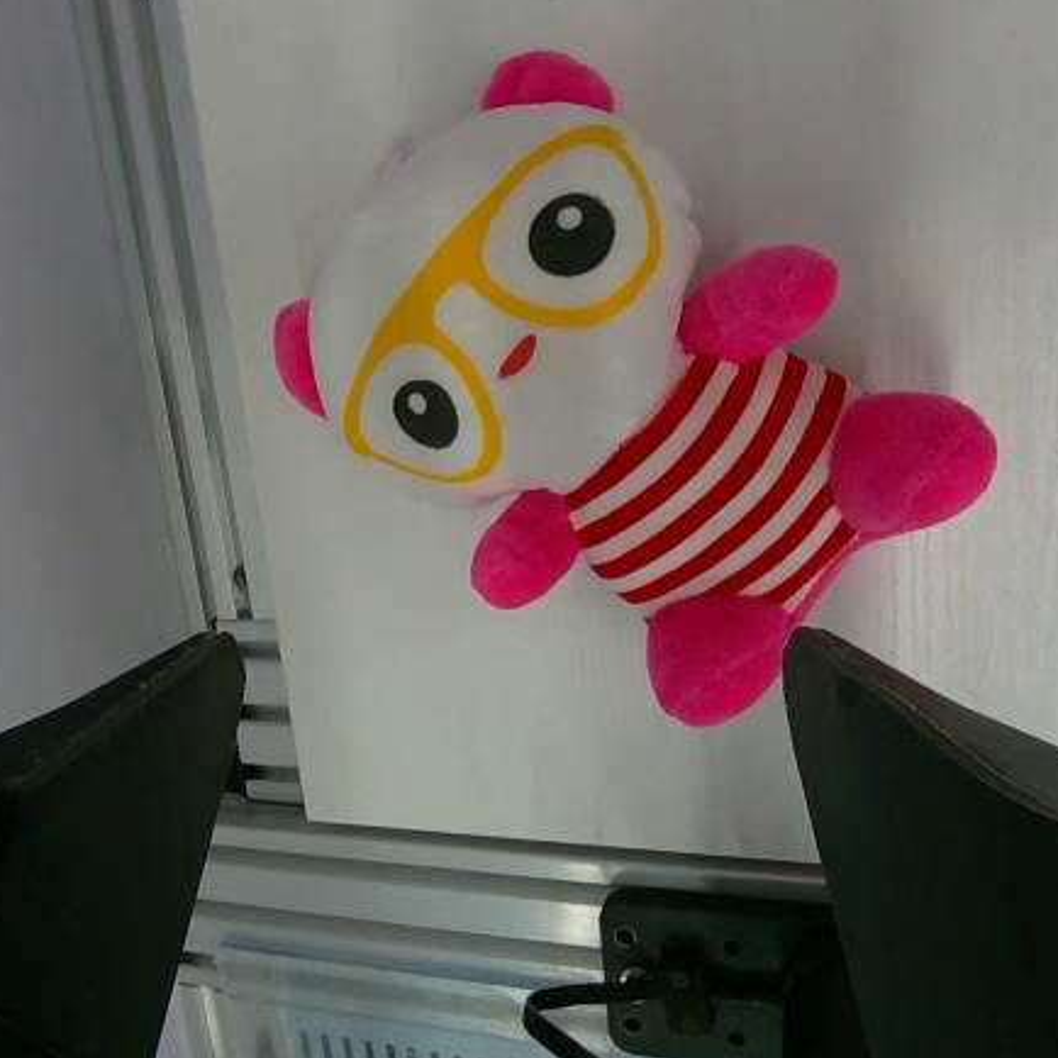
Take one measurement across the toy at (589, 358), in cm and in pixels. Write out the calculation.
True span ≈ 16.9 cm
Opposite edges: (402, 162), (818, 598)
Span in pixels = √((818 - 402)² + (598 - 162)²) = 603 px
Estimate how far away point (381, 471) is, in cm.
28.8
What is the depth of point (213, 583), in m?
0.418
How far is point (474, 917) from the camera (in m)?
0.394
